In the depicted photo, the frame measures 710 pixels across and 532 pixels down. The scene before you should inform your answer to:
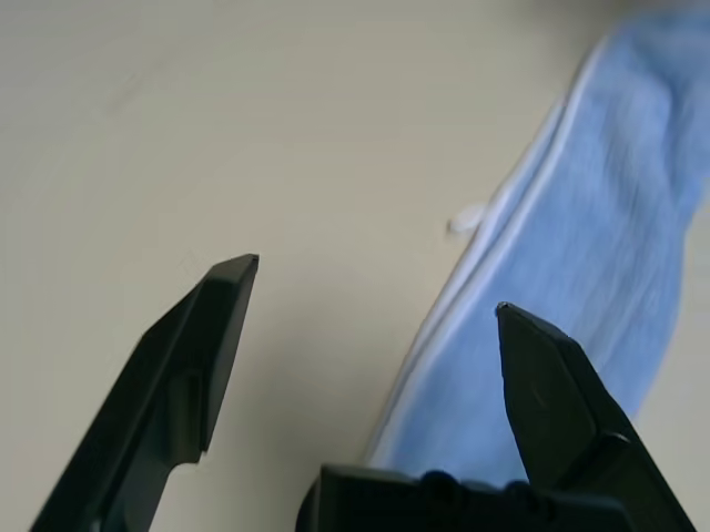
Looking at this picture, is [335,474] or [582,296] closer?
[335,474]

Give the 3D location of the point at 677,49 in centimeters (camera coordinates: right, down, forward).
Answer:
(23.4, -16.0, 31.5)

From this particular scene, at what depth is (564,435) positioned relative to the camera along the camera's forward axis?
9.0 cm

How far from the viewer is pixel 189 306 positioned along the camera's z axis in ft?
0.307

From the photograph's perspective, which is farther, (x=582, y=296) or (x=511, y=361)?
(x=582, y=296)

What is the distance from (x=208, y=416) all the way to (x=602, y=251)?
0.235 metres

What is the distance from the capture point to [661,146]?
0.912ft

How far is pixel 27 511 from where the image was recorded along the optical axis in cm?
22.6

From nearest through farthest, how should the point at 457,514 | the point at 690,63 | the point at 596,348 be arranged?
the point at 457,514 → the point at 596,348 → the point at 690,63

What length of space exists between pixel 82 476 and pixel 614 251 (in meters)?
0.262

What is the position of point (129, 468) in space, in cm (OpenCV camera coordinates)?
(-3.3, 2.9, 6.3)

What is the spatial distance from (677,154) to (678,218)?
1.99 inches

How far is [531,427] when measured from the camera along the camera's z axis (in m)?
0.102

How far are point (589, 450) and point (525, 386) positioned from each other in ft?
0.087

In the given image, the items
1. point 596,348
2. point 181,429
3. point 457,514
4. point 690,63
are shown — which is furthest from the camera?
point 690,63

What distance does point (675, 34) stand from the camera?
12.78 inches

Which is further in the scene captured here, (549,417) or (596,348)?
(596,348)

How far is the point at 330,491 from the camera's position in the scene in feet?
0.199

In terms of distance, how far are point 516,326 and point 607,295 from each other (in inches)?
5.88

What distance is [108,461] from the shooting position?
0.062 meters

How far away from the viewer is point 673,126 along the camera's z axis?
0.284m

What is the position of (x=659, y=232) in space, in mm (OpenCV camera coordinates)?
(174, -21, 248)

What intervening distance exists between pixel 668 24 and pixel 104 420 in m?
0.435
